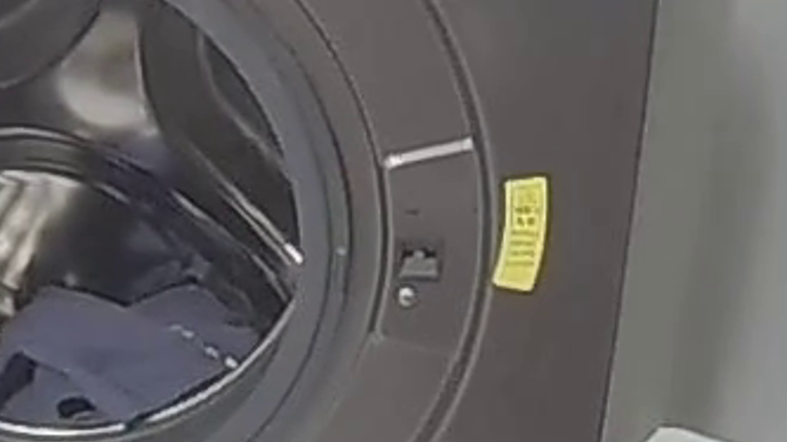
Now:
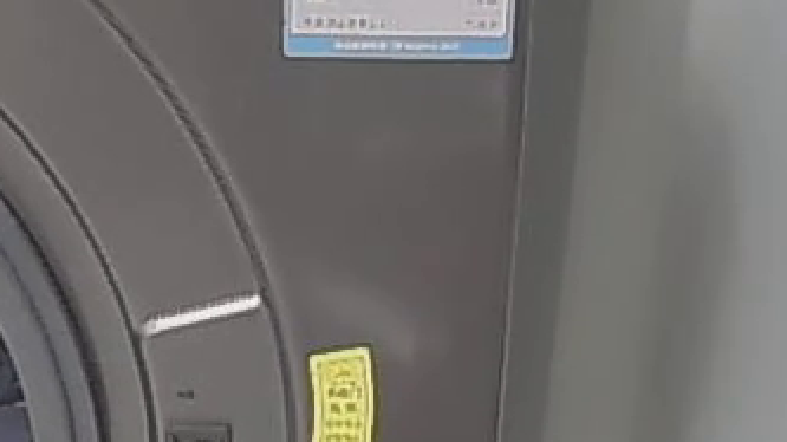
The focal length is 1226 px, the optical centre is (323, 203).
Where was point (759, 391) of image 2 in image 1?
out of view
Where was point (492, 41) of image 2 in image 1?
out of view
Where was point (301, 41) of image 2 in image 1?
out of view
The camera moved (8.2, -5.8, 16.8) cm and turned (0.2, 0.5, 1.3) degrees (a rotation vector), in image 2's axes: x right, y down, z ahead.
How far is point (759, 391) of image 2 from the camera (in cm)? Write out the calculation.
In image 1: out of view, so can't triangulate
Depth ~ 104.5 cm
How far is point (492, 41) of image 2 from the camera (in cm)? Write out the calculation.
In image 1: out of view, so can't triangulate
Depth ~ 35.4 cm
